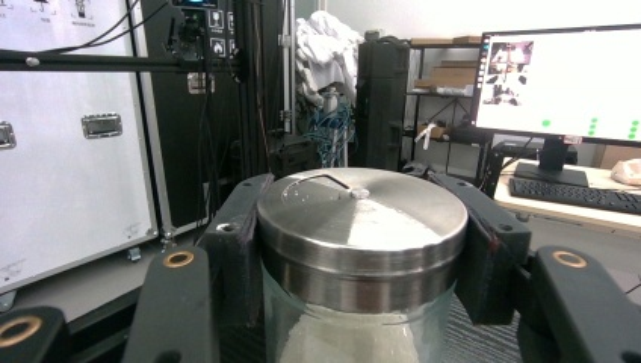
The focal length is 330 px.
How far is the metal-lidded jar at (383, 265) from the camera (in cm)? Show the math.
Physical size ≈ 4.3 cm
Edges: (263, 265), (454, 265)
Size in the image = 454 - 263 = 191 px
Depth = focal length × physical size / size in the image = 330 × 4.3 / 191 = 7.4 cm
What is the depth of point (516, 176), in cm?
117.0
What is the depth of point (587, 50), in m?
1.02
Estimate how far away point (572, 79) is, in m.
1.06
